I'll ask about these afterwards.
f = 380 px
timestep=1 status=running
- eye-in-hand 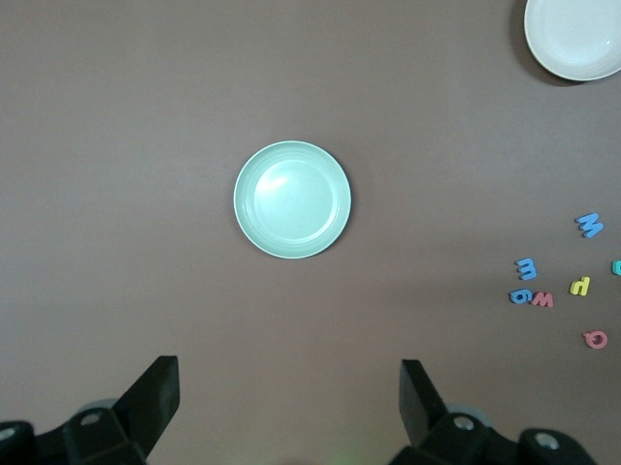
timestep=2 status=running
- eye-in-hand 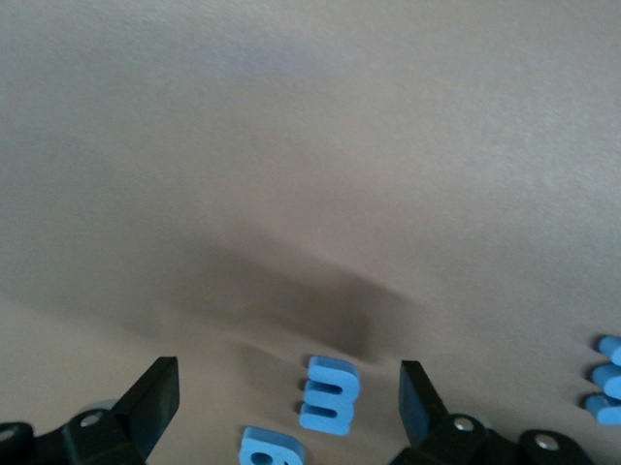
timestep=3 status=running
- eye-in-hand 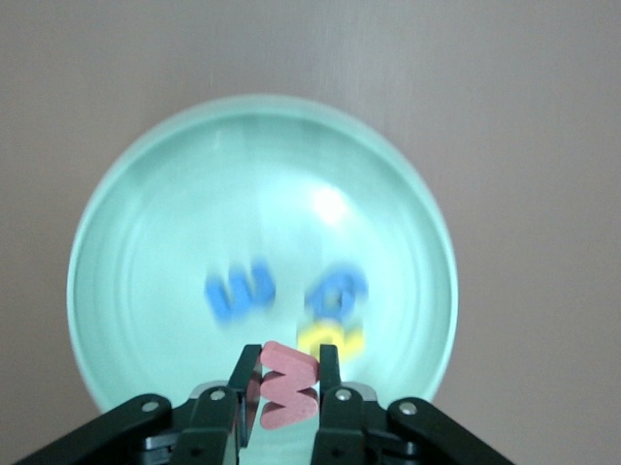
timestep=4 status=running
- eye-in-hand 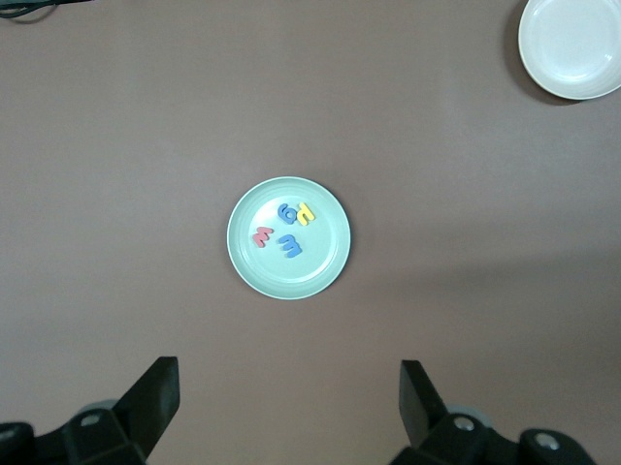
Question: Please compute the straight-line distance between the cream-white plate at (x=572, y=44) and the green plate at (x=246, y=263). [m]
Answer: 0.621 metres.

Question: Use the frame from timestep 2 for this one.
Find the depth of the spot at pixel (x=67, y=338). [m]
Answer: 0.188 metres.

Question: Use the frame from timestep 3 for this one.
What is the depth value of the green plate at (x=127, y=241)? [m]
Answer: 0.206 metres.

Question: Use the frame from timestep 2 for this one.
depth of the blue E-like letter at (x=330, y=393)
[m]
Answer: 0.170 metres.

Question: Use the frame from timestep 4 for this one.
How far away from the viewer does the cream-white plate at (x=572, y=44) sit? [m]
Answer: 0.581 metres.

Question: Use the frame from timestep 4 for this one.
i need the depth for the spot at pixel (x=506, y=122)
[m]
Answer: 0.609 metres.

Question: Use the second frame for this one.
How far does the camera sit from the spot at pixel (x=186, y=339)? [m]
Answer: 0.179 metres.

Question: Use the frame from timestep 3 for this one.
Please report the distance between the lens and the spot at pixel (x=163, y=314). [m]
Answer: 0.211 metres.

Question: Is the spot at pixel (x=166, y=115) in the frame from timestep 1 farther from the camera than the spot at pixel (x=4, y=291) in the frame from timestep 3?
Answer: Yes.

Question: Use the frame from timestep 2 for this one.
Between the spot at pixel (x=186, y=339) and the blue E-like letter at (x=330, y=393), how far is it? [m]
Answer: 0.072 metres.

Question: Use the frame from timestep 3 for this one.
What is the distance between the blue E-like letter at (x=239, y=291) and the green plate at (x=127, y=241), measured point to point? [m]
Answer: 0.067 metres.

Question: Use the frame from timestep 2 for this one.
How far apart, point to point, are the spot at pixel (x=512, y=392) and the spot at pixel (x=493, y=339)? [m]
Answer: 0.030 metres.

